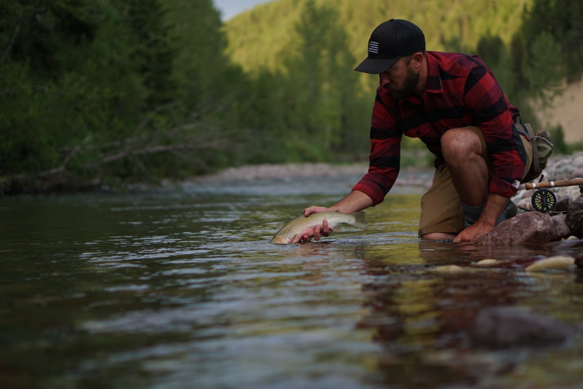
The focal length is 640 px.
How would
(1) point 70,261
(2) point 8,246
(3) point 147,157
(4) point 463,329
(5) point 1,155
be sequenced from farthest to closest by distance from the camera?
(3) point 147,157 > (5) point 1,155 > (2) point 8,246 > (1) point 70,261 > (4) point 463,329

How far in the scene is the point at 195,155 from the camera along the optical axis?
17.3 metres

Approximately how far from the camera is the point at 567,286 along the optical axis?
2.71 meters

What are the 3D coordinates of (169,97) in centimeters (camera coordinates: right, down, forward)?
(-459, -366, 2403)

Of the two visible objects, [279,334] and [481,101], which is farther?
[481,101]

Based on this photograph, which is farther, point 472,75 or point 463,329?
point 472,75

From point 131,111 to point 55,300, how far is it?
18103 millimetres

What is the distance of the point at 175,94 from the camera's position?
80.1 ft

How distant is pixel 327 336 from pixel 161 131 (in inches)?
565

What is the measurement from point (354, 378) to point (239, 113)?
120 feet

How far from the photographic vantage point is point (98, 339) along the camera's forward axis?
2098mm

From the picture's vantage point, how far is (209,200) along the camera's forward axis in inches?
489

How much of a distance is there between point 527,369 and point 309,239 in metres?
3.06

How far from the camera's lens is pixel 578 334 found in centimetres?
198

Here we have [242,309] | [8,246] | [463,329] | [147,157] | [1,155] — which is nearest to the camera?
[463,329]

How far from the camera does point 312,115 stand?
2427 inches

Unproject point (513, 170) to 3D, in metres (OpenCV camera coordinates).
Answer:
(1.48, -0.16, 4.27)

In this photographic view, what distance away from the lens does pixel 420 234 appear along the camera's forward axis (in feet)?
16.3

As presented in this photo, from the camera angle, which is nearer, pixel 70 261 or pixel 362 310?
pixel 362 310

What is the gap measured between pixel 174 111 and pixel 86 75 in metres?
7.04

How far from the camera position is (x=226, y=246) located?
4.79 metres

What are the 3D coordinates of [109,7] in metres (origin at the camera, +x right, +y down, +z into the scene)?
(-4.78, -4.94, 16.88)

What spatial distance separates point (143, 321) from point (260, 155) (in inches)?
1462
